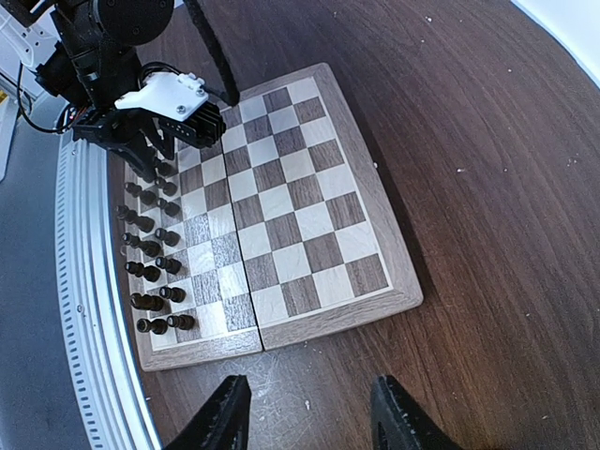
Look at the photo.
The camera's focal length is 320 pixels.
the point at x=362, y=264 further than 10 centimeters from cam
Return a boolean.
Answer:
True
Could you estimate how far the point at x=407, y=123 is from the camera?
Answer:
Estimated at 32.6 centimeters.
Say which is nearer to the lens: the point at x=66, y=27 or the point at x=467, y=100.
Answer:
The point at x=66, y=27 sits closer.
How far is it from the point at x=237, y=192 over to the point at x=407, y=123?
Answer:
About 19.7 centimeters apart.
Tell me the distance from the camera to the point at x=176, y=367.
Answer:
Around 27.3 centimeters.
